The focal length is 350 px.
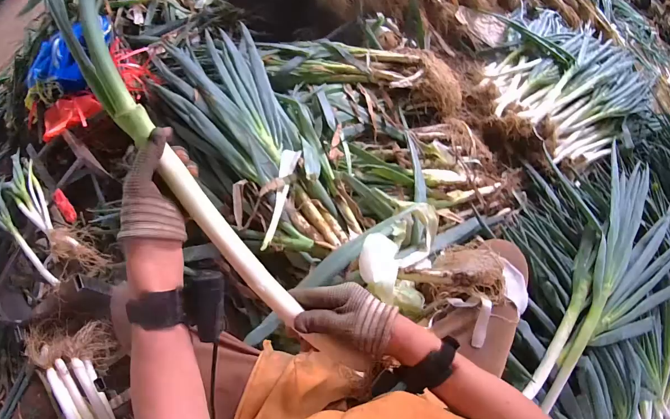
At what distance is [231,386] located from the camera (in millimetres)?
421

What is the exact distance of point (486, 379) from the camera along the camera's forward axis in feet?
1.043

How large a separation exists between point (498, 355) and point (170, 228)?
0.497 meters

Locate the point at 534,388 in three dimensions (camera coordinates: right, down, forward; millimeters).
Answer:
(386, 326, 507)

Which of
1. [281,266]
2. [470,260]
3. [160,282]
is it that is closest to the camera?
[160,282]

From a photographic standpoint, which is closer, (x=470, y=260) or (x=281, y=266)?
(x=470, y=260)

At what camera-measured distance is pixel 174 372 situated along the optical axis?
0.265 meters

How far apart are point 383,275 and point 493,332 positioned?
198 millimetres

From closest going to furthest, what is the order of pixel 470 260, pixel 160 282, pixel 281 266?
pixel 160 282, pixel 470 260, pixel 281 266

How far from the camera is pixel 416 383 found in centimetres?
33.8

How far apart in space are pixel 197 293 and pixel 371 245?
1.068ft

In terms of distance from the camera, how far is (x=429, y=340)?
0.342 m

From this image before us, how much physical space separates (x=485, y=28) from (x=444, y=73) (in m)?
0.670

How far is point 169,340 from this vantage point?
0.908 feet

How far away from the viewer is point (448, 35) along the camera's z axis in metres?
1.273

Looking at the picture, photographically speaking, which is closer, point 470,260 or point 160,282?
point 160,282

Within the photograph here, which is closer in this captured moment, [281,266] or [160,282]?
[160,282]

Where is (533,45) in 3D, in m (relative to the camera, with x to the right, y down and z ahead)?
(0.865, -0.728, 1.195)

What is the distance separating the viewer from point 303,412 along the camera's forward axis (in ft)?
1.202

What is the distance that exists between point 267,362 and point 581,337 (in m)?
0.623

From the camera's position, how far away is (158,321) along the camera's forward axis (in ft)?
0.922

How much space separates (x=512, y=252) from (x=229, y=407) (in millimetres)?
513

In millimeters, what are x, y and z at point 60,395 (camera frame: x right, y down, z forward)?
(-644, 425, 526)
